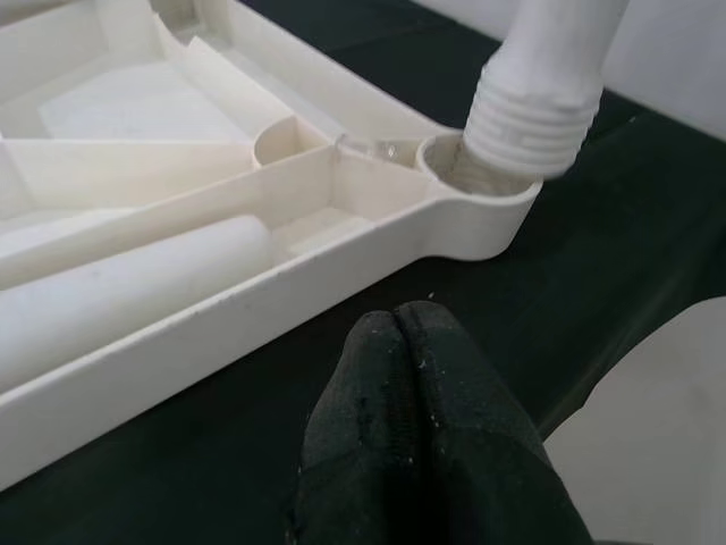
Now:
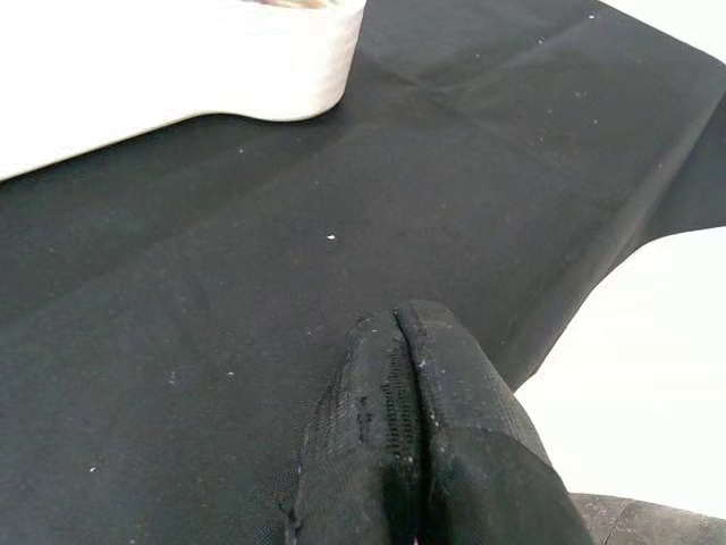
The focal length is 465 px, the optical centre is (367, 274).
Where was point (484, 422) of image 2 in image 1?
on the gripper
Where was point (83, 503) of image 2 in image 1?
out of view
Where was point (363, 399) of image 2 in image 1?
on the gripper
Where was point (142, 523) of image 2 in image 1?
out of view
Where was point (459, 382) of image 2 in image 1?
on the gripper
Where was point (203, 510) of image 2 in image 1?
out of view
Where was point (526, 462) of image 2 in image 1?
on the gripper
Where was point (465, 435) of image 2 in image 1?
on the gripper
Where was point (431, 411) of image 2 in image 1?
on the gripper
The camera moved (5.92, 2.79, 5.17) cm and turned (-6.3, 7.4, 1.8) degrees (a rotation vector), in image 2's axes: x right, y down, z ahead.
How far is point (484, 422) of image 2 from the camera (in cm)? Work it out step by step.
In image 1: it moves with the camera, so can't triangulate
Depth by eye ≈ 5.9 cm
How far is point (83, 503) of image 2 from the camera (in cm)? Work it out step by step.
In image 1: out of view, so can't triangulate
Depth by eye ≈ 10.9 cm
